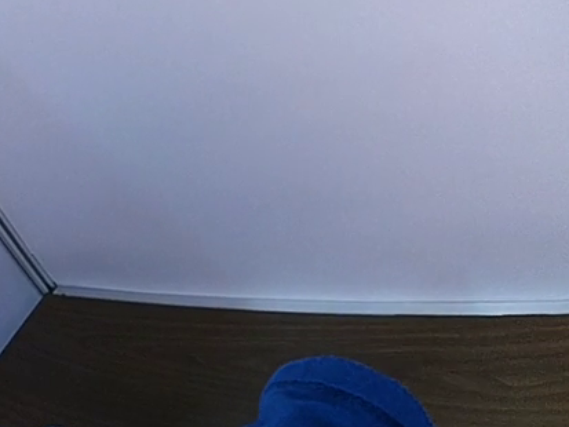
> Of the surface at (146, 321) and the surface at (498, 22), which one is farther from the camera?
the surface at (146, 321)
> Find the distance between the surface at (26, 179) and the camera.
0.667 m
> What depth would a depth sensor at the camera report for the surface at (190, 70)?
0.471 m
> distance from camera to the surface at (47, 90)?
0.540 m
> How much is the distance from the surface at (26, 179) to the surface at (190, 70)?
0.381 m
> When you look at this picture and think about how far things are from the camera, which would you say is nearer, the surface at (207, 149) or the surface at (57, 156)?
the surface at (207, 149)
